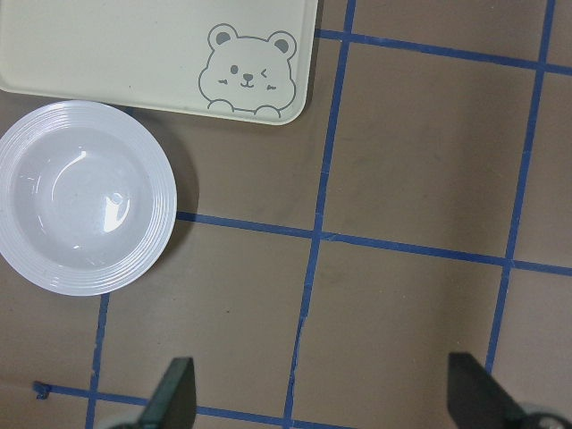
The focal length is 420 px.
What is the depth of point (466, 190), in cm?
50.4
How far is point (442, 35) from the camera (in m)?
0.490
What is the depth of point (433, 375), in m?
0.521
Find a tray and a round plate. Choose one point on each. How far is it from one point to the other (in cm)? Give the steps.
Tray: pixel (221, 58), depth ≈ 49.1 cm
Round plate: pixel (88, 192), depth ≈ 49.9 cm
Gap across the image ≈ 22.6 cm
Depth gap = 49.9 - 49.1 = 0.8 cm
Distance = √(gap across the image² + depth gap²) = √(22.6² + 0.8²) = 22.6 cm
